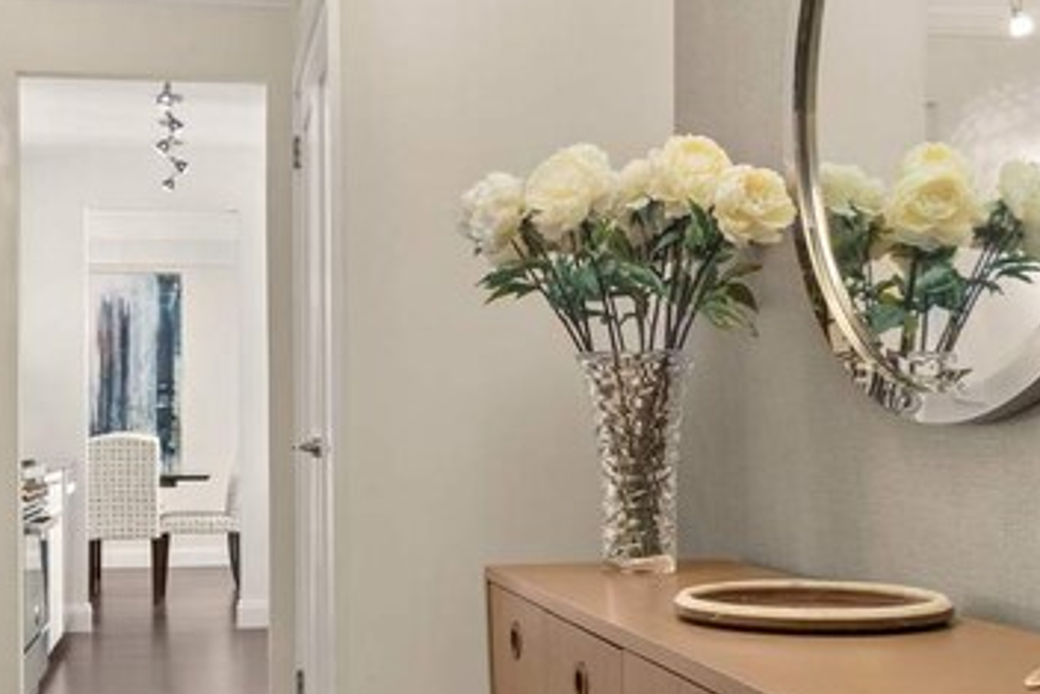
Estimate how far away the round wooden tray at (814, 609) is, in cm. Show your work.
Edges: (673, 605), (955, 605)
Actual size ≈ 31.8 cm
Size in the image = 955 − 673 = 282 px
Focal length ≈ 1360 px
Depth = focal length × actual size ÷ size in the image = 1360 × 31.8 ÷ 282 = 153.4 cm
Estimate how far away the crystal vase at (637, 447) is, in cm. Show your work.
Edges: (632, 352), (632, 569)
Actual size ≈ 32.8 cm
Size in the image = 569 − 352 = 217 px
Depth = focal length × actual size ÷ size in the image = 1360 × 32.8 ÷ 217 = 205.6 cm
